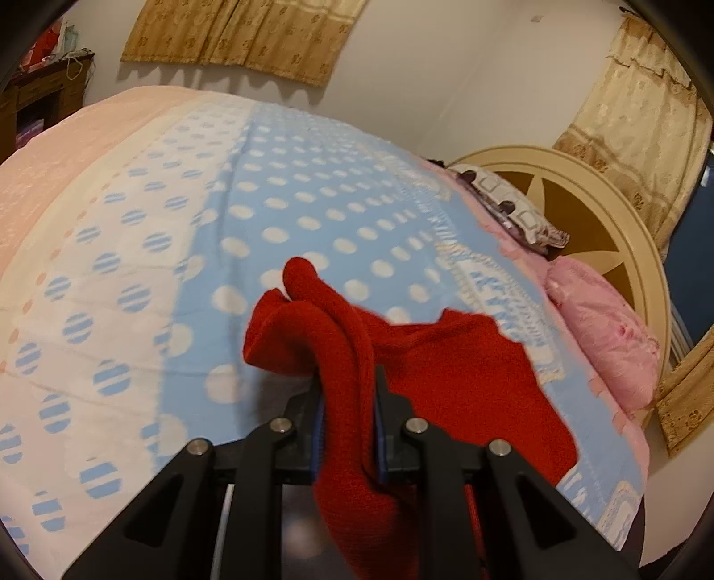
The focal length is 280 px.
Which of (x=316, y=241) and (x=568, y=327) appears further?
(x=568, y=327)

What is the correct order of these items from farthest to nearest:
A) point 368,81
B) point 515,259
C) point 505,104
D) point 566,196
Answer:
point 368,81 > point 505,104 > point 566,196 > point 515,259

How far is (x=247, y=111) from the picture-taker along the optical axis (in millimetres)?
593

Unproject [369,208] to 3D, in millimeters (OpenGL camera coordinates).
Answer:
(34, 167, -449)

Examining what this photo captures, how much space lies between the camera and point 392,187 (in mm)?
592

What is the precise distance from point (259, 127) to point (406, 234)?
1.430ft

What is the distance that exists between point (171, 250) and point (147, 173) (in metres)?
0.178

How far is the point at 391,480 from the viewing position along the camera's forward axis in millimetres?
65

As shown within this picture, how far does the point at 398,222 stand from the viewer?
455mm

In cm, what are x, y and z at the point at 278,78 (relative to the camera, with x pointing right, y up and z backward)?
(-48.7, 154.0, -132.9)

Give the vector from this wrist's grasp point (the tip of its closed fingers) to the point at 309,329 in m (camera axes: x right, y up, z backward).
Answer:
(-0.017, 0.025, 0.017)

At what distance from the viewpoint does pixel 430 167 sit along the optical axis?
1087 millimetres

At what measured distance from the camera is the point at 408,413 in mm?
85

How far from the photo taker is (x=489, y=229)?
0.784 meters

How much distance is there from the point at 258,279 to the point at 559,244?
1.304 metres

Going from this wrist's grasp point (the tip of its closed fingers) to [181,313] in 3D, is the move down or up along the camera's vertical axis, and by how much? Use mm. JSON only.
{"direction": "up", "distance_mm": 28}

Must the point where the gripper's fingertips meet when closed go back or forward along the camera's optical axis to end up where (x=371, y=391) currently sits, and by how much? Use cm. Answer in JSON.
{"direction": "back", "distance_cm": 3.5}

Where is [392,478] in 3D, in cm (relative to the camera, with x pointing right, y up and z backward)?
(1.2, -4.9, -6.5)

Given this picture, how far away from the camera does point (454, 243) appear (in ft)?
1.714

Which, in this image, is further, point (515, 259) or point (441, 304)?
point (515, 259)

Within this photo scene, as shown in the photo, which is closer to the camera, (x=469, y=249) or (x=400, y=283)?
(x=400, y=283)

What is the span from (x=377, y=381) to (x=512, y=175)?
1641 mm

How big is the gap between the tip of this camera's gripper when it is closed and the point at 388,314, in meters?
0.169

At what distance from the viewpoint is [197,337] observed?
0.587 ft

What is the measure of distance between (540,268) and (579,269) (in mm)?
257

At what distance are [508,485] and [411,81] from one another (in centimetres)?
228.7

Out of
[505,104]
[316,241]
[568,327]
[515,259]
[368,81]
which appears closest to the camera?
[316,241]
